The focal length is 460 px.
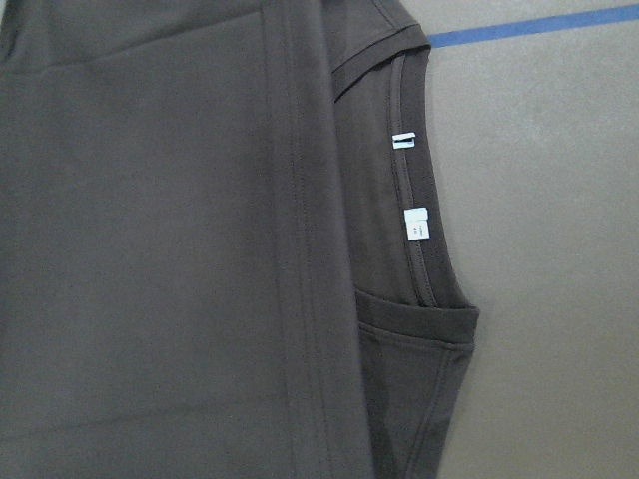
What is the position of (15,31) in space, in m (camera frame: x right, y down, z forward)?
(-0.267, -0.181, 0.401)

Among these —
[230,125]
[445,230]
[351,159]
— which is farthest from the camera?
[230,125]

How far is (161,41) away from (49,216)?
0.158 meters

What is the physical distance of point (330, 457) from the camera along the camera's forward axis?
254mm

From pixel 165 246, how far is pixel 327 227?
0.114m

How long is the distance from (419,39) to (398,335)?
7.39 inches

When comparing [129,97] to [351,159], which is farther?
[129,97]

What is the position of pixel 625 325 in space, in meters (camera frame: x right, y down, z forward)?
(0.155, 0.045, 0.235)

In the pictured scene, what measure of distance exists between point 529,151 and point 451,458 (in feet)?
0.576

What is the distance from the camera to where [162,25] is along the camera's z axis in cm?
36.1

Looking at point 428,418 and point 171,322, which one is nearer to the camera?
point 428,418

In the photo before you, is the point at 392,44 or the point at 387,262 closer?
the point at 387,262

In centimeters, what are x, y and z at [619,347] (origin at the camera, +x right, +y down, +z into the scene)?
(15.1, 5.6, 23.3)

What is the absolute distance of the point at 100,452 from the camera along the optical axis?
288 millimetres

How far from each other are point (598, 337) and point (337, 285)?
140 millimetres

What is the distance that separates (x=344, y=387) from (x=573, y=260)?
14.3 cm

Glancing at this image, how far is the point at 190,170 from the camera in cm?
32.2

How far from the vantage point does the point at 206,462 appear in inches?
10.63

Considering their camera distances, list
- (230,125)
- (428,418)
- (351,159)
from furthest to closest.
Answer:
(230,125) → (351,159) → (428,418)

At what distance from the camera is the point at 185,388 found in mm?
285

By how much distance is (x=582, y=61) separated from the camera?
27.2 centimetres

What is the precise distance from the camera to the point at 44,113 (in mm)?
369

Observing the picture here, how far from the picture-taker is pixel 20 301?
1.092 feet
